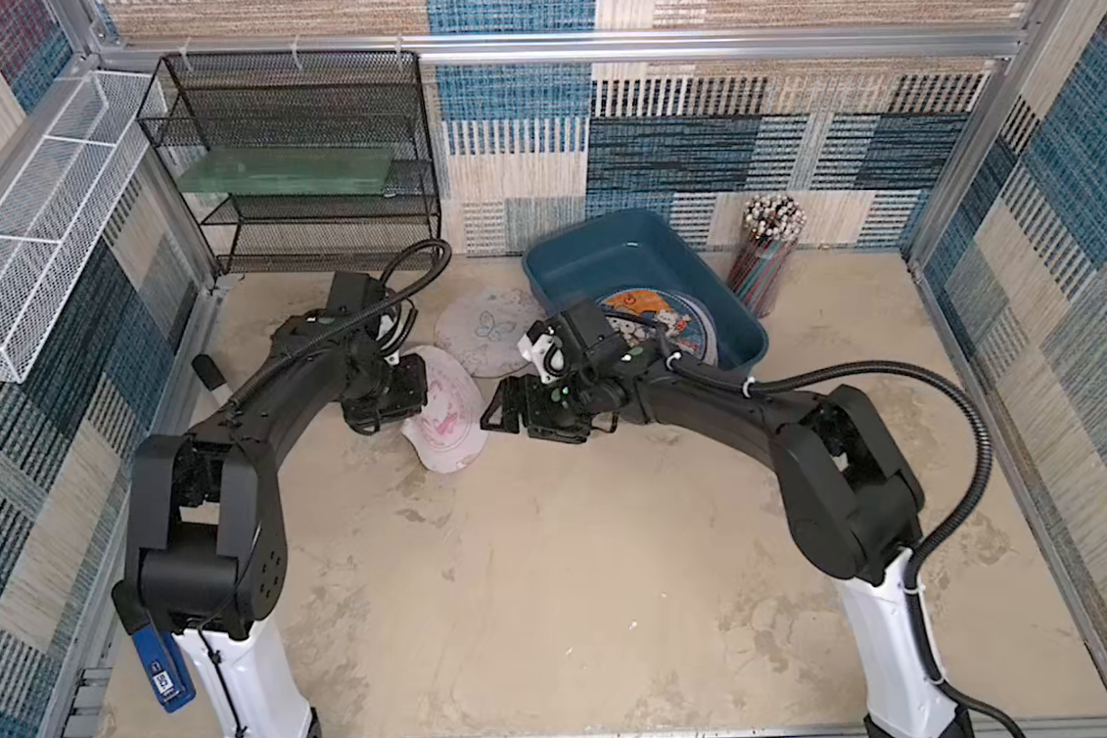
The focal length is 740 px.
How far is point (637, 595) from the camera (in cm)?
88.5
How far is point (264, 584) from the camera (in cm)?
51.7
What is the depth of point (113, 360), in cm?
100.4
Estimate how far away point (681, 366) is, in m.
0.712
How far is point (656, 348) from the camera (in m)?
0.757
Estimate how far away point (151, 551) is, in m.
0.508
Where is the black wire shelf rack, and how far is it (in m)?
(298, 166), 0.992 m
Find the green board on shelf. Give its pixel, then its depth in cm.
(226, 171), 99.7 cm
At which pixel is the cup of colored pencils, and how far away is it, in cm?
(773, 221), 102.4 cm
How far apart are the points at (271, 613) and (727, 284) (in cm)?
81.8
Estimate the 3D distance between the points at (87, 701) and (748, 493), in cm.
81.4
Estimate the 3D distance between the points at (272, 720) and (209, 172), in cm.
73.6
